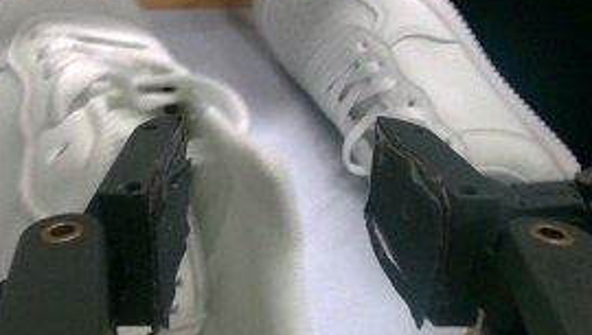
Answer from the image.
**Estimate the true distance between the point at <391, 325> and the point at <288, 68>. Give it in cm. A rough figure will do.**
19 centimeters

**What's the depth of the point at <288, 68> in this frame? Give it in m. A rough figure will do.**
0.36 meters

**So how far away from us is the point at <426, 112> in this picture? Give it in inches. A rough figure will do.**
11 inches

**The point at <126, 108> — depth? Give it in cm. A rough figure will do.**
13 centimeters

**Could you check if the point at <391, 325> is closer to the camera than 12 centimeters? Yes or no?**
no

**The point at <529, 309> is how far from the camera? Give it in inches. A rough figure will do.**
3 inches

